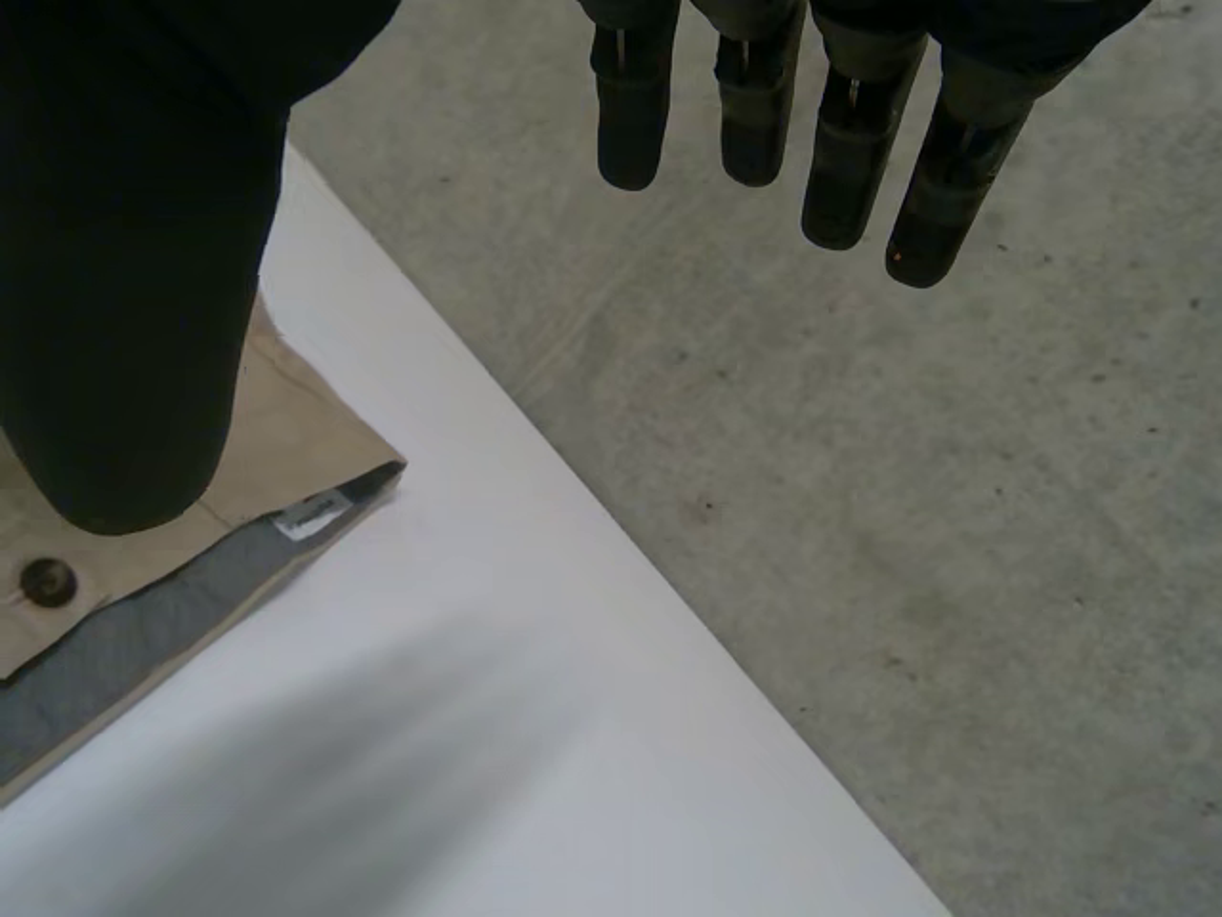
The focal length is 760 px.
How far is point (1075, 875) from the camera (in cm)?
58.3
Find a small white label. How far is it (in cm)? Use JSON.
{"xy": [302, 520], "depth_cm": 40.5}
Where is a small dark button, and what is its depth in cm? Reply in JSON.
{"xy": [48, 581], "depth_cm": 29.6}
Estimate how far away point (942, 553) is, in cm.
60.6
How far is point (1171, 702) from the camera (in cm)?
54.9
